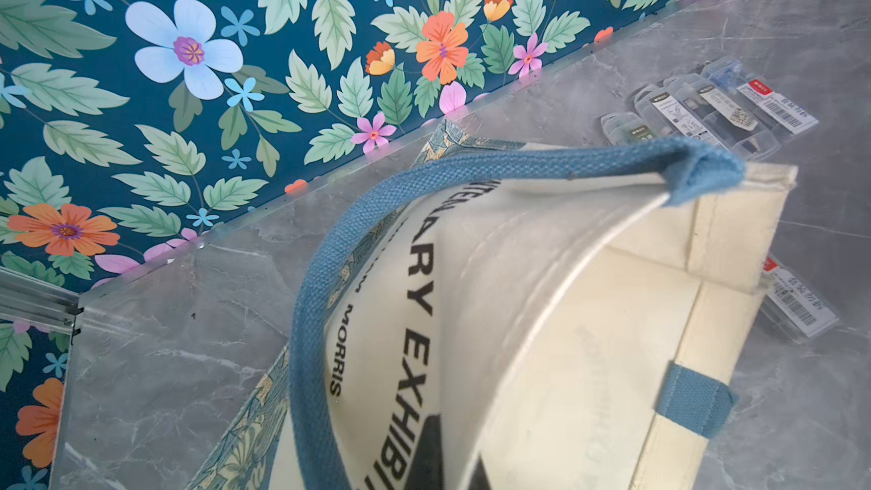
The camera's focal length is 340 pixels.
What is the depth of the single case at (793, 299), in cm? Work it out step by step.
Physical size ≈ 4.9 cm
Opposite edges: (772, 324), (806, 285)
Apparent size = sqrt((806 - 772)^2 + (324 - 285)^2) = 52 px
Depth = focal length * physical size / apparent size = 340 * 4.9 / 52 = 32.0 cm
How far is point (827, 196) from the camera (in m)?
0.34
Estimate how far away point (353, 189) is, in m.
0.46
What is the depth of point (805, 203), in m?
0.34
